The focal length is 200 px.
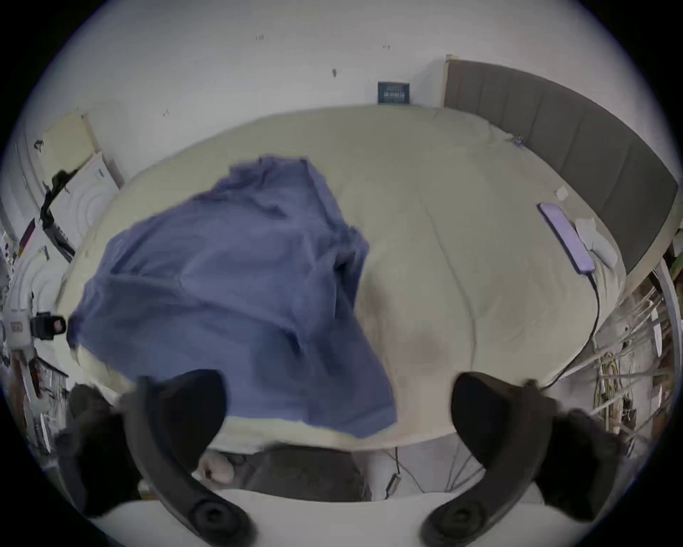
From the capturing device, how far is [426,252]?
8.80 inches

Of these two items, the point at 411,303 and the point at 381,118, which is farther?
the point at 381,118

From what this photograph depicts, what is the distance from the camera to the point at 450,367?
0.15 metres

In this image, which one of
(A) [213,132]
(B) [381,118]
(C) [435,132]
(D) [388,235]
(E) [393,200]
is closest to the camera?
(D) [388,235]

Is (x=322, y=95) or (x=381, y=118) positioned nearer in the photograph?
(x=381, y=118)

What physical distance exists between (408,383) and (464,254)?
16.3 cm

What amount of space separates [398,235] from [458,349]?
14.8 centimetres

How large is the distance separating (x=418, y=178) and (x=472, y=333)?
0.27 m

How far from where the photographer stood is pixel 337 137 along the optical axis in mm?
484

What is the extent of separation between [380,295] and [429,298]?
0.05 meters

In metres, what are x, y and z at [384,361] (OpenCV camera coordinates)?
(0.038, 0.077, 0.165)

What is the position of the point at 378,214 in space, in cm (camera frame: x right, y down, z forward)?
(5.1, -8.1, 26.6)

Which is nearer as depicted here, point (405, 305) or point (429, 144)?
point (405, 305)

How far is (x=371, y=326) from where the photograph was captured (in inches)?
7.19

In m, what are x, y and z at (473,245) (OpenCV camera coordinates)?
(0.170, -0.037, 0.223)

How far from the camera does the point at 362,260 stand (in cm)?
22.4

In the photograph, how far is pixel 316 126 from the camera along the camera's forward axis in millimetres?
607

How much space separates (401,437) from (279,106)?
3.926 feet

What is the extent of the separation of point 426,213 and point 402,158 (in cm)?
18.5

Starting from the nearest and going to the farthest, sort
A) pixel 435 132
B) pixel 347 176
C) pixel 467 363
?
1. pixel 467 363
2. pixel 347 176
3. pixel 435 132

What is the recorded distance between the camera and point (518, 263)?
0.20 metres

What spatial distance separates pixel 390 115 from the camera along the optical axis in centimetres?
59.9

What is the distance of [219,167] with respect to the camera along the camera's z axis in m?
0.48
